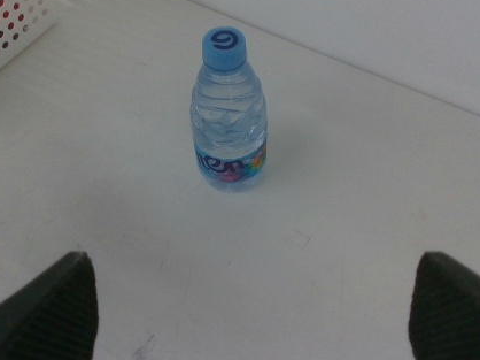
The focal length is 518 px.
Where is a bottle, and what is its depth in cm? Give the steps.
Position in the image: (229, 113)
Endpoints: (191, 107), (266, 107)
Span in the image = 266 - 191 = 75 px
Actual span: about 6.0 cm
Distance = focal length * actual span / span in the image = 518 * 6.0 / 75 = 41.4 cm
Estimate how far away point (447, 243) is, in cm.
44.6
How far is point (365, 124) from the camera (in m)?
0.524
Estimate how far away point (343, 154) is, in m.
0.503
